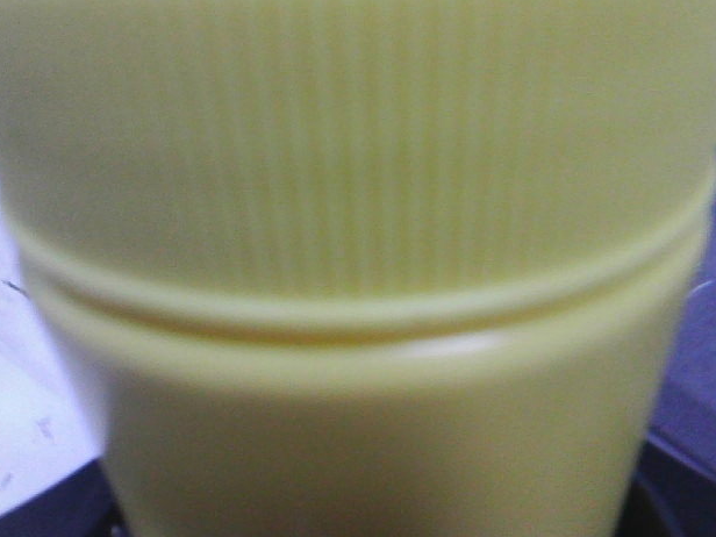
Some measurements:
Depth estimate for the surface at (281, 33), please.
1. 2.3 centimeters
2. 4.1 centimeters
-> 2
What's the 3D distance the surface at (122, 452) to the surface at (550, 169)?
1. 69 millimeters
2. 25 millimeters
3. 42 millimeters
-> 3
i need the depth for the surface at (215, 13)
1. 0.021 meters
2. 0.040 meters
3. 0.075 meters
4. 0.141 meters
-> 2
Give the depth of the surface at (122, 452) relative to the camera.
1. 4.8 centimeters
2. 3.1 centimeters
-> 1
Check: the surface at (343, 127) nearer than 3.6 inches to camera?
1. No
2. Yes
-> 2
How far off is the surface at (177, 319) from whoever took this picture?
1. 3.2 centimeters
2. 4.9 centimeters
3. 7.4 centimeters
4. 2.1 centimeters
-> 2
